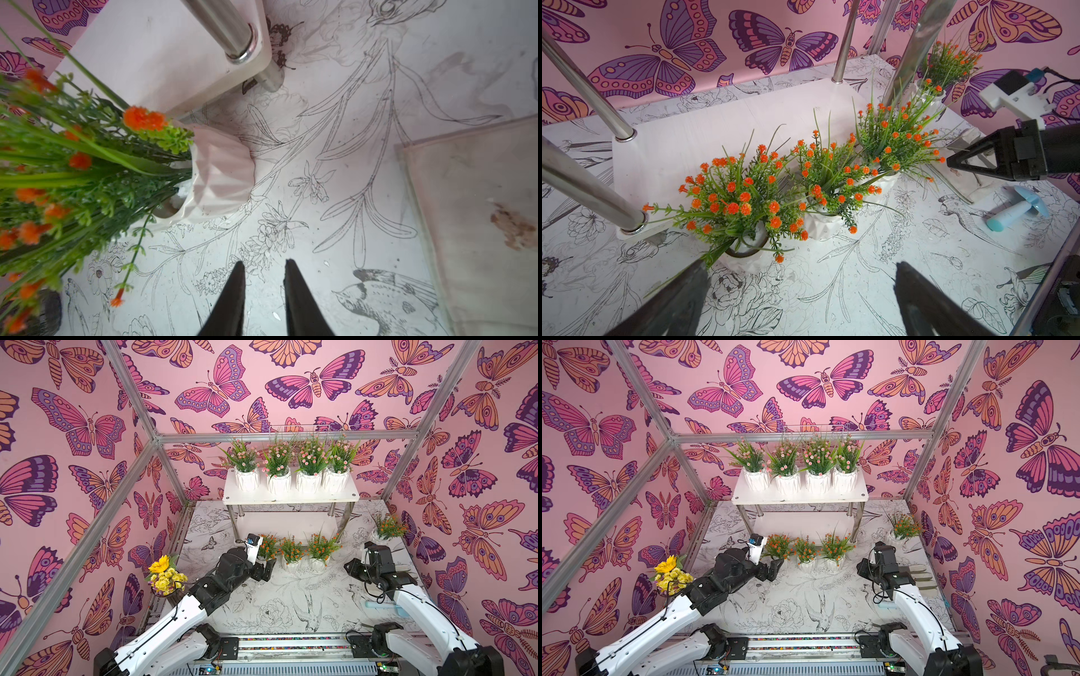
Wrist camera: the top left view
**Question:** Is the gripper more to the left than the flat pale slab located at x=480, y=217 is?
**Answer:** yes

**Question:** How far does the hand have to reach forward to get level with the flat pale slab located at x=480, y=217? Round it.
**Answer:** Approx. 0.03 m.

